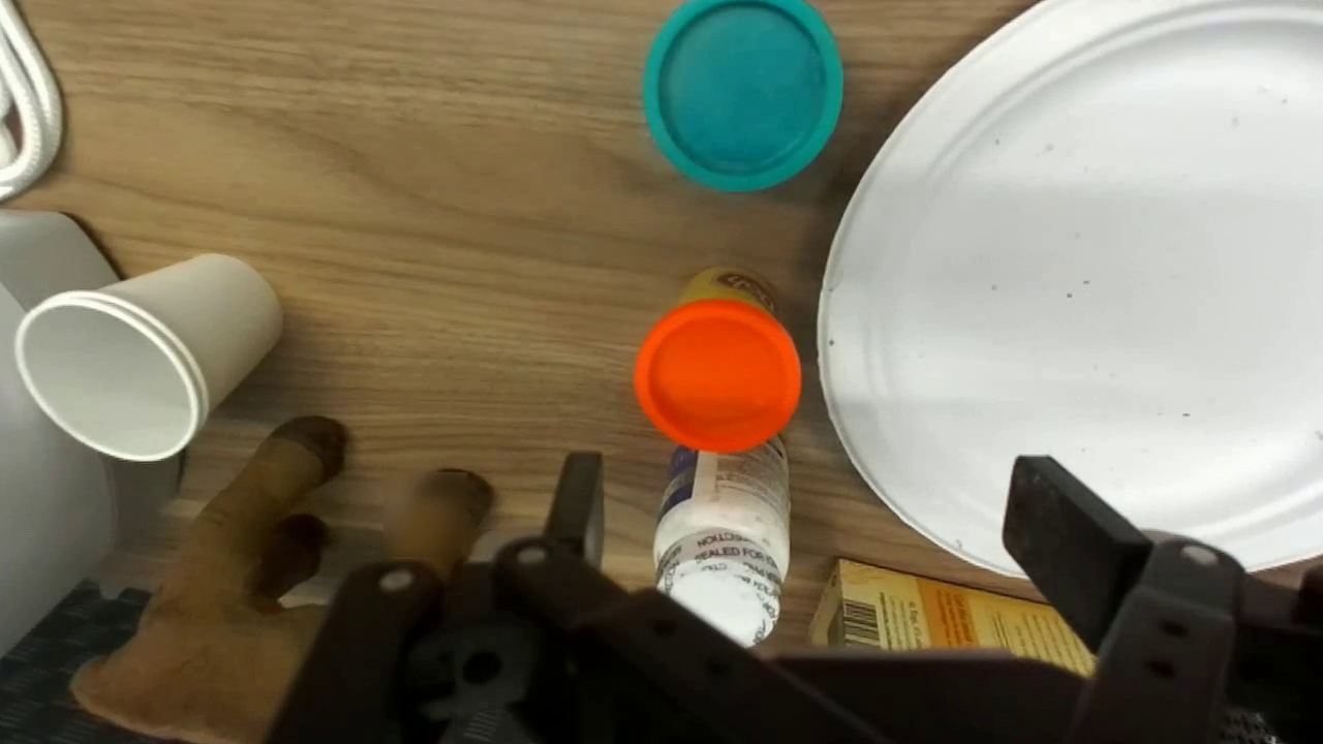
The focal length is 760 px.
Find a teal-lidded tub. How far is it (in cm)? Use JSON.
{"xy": [743, 92], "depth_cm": 19.6}
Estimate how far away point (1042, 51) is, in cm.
21.1
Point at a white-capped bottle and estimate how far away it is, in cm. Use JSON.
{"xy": [730, 536], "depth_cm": 23.3}
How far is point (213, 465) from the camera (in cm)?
35.0
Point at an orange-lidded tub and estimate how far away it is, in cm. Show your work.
Location: (719, 373)
Edges: (661, 316), (790, 420)
Size in pixels = sqrt((790 - 661)^2 + (420 - 316)^2) = 166 px
Physical size ≈ 5.1 cm
Distance from the camera = focal length * physical size / size in pixels = 760 * 5.1 / 166 = 23.3 cm
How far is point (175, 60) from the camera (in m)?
0.26
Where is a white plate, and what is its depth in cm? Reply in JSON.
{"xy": [899, 342], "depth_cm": 26.9}
